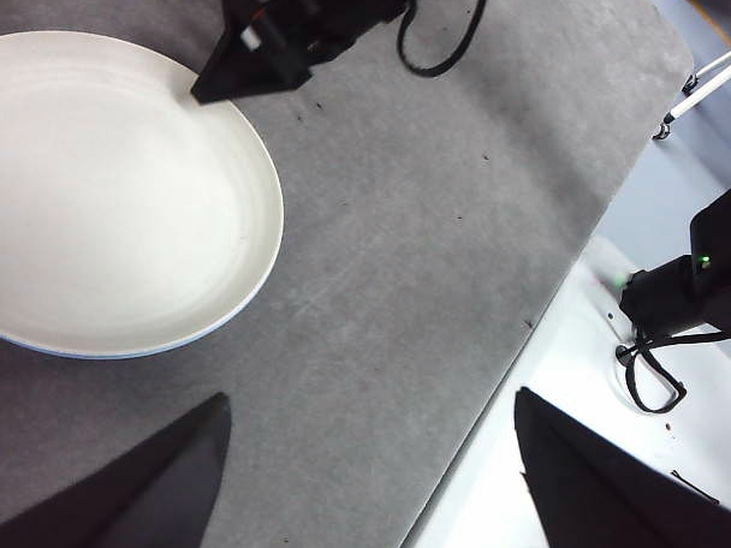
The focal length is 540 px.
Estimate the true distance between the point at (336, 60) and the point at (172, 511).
about 431 millimeters
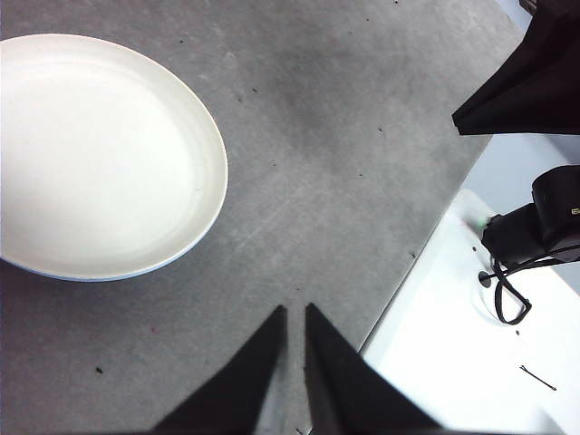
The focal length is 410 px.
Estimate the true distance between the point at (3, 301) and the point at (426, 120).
about 502 millimeters
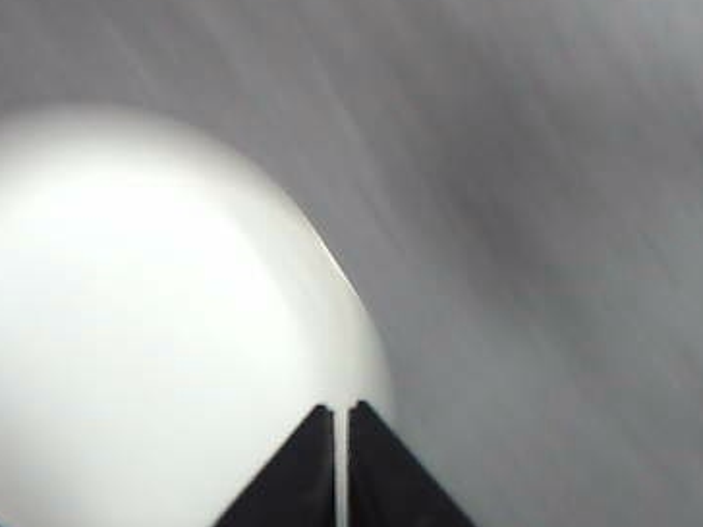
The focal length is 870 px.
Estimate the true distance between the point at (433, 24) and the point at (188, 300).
about 323 millimeters
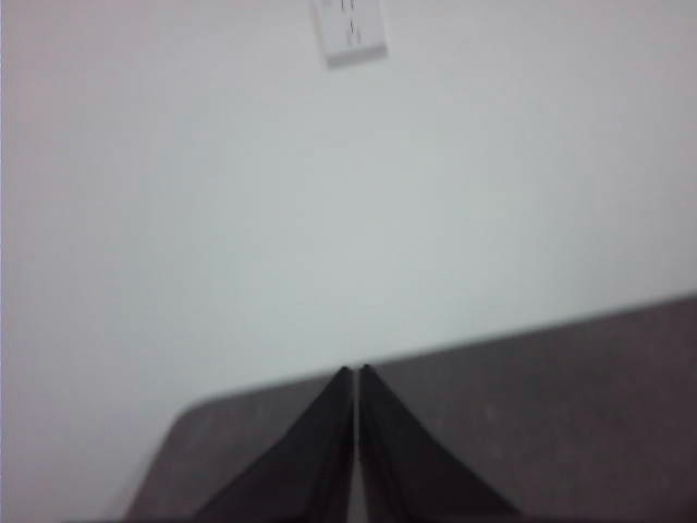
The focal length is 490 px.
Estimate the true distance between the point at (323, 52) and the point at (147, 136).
about 260 millimeters
